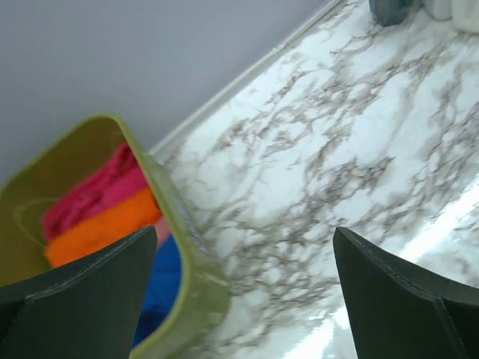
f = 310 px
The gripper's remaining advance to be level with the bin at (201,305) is 5.8 cm.
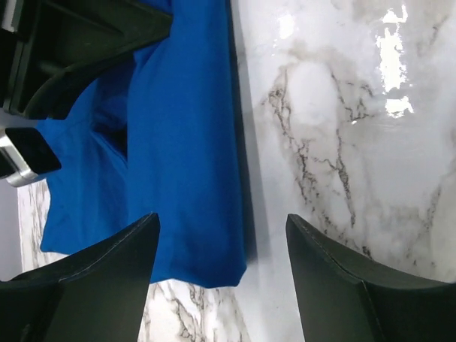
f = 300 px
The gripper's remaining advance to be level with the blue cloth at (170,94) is 7.6 cm.
